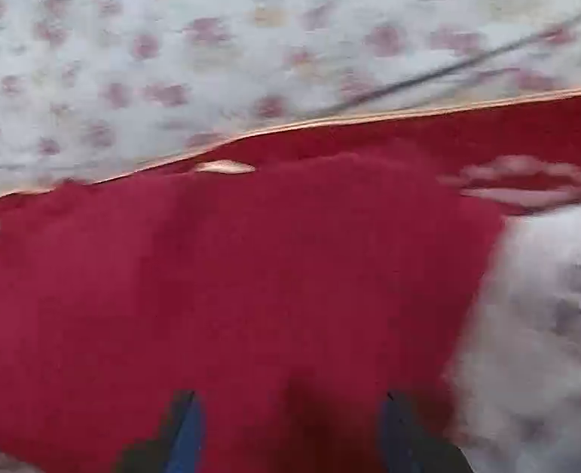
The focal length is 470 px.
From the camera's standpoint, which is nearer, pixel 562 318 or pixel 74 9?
pixel 562 318

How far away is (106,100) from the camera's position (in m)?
0.439

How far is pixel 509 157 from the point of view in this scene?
1.012ft

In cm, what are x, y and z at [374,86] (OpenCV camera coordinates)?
(7.2, -13.0, 38.2)

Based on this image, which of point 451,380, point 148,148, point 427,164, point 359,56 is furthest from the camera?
point 148,148

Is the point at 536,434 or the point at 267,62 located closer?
the point at 536,434

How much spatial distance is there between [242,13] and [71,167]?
259 millimetres

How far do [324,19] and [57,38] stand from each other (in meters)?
0.287

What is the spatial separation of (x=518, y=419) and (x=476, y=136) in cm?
23.2

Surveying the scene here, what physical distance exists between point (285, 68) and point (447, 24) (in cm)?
14.5

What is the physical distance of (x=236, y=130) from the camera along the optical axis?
0.430 m

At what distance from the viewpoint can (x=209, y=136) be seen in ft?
1.443

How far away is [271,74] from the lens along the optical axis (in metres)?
0.397

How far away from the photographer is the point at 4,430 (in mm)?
229

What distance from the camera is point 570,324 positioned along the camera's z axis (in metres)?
0.197

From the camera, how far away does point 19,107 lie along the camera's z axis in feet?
1.522

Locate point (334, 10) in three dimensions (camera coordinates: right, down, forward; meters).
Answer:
(0.038, -0.195, 0.364)

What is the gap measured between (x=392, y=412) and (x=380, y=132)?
11.89 inches

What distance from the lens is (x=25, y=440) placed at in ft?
0.725

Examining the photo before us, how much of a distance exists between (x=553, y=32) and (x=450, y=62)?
3.96 inches

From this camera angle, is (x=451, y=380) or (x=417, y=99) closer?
(x=451, y=380)

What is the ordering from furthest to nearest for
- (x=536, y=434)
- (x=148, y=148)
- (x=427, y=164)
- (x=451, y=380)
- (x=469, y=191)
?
1. (x=148, y=148)
2. (x=427, y=164)
3. (x=469, y=191)
4. (x=451, y=380)
5. (x=536, y=434)

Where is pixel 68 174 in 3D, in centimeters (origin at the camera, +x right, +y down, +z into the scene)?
(-25.4, -7.6, 49.1)
